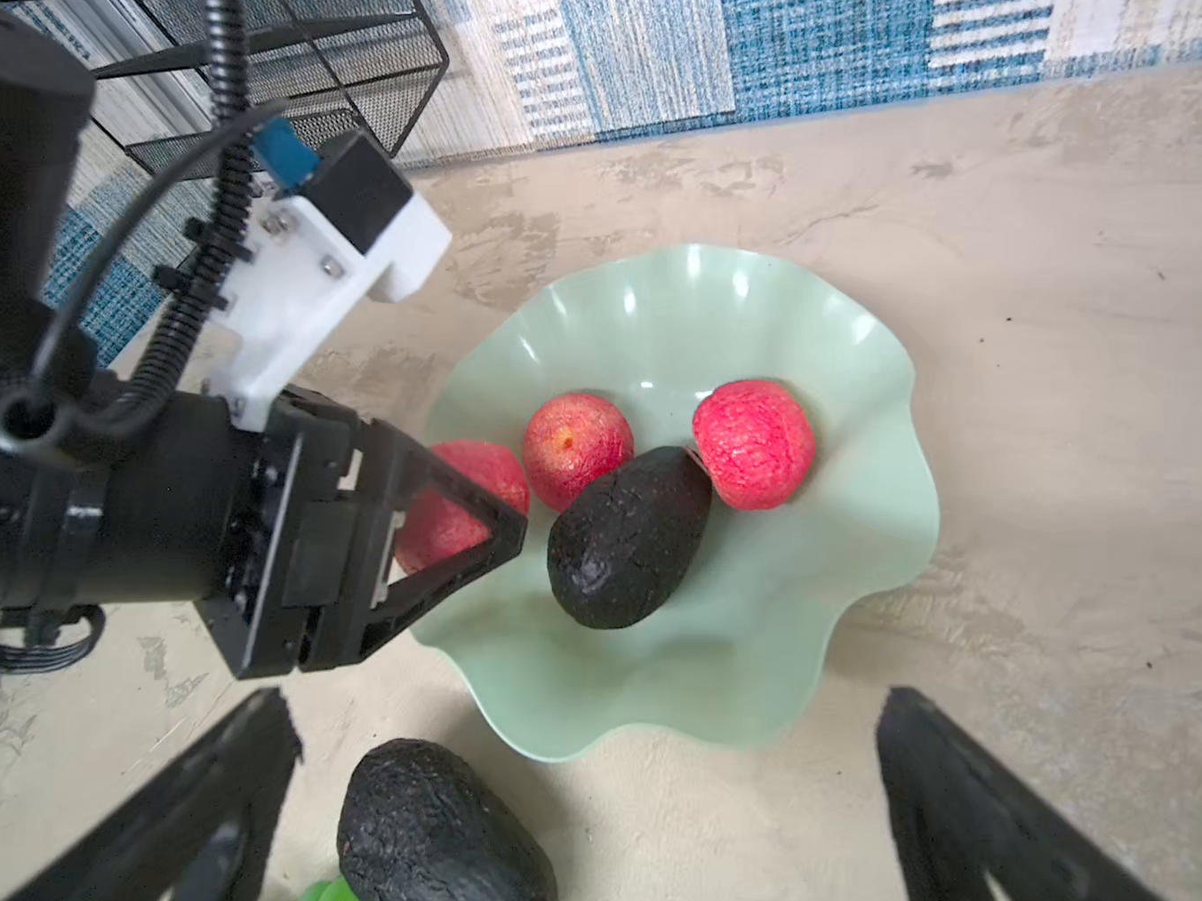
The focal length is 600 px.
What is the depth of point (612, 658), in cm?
25.9
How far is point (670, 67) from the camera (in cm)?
50.1
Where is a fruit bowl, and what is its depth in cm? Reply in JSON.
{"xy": [657, 326], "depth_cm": 32.8}
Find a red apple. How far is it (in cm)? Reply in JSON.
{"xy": [580, 442], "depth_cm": 28.4}
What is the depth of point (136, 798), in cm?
7.1
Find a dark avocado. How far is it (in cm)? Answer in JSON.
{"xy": [627, 534], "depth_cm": 23.5}
